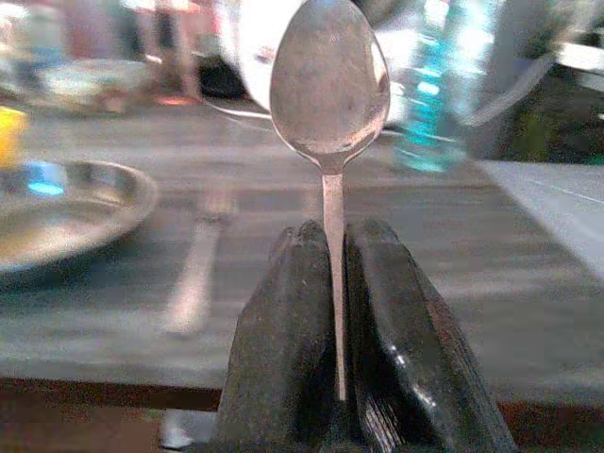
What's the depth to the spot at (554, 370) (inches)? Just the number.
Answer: 7.7
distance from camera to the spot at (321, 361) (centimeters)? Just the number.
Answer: 5.9
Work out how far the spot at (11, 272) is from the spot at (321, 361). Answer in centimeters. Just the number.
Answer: 20.9
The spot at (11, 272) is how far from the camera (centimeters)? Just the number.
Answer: 19.8
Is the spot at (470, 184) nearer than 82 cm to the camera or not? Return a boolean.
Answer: True
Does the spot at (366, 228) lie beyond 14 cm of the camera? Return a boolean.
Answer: False
